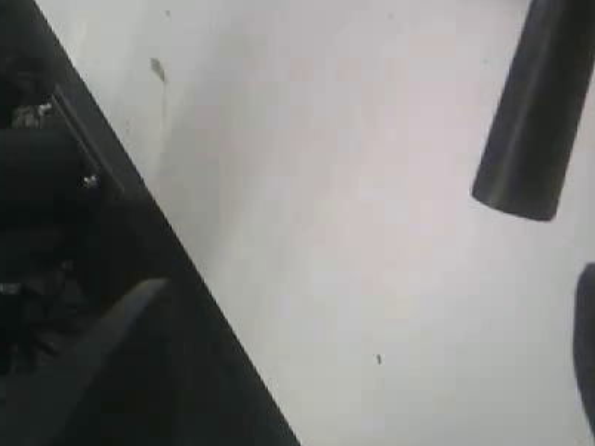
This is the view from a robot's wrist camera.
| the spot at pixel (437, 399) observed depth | 10.8 in. |
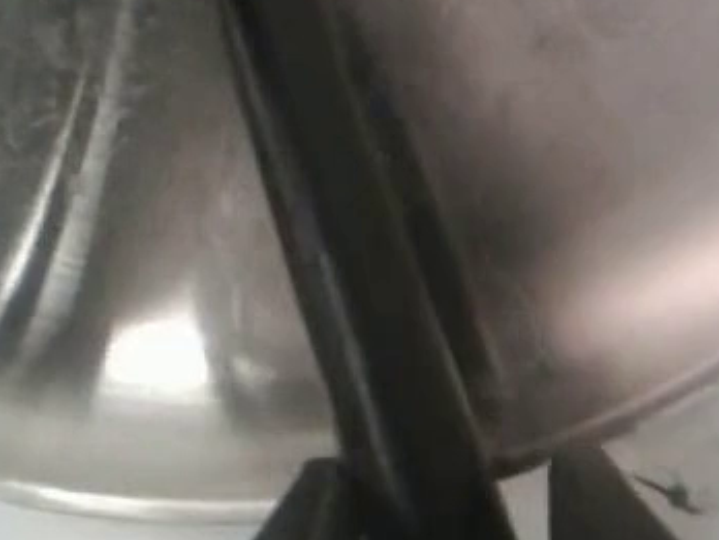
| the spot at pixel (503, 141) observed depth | 5.6 in. |
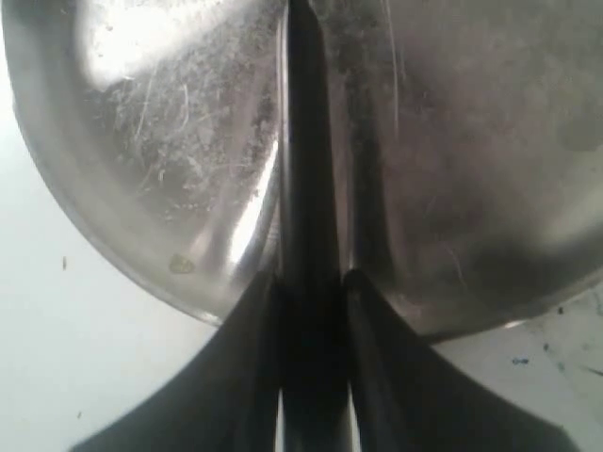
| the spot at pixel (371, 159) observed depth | 5.7 in. |
